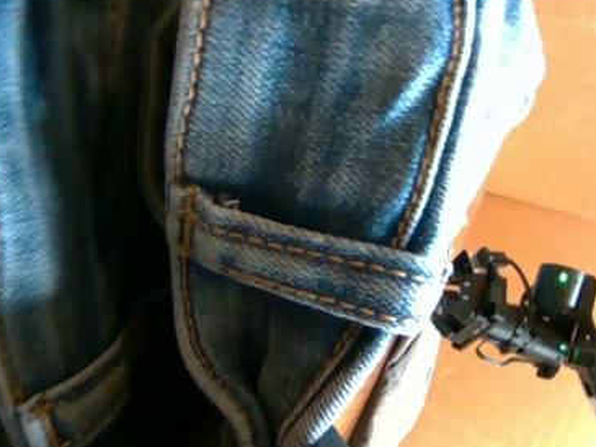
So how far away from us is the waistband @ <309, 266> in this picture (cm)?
7.6 cm.
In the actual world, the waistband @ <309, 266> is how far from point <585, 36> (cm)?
79.3 cm.
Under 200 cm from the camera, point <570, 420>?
Yes.
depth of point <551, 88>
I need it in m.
0.866 m.
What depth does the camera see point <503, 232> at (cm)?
133.3 cm.
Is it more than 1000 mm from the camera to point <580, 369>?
No.
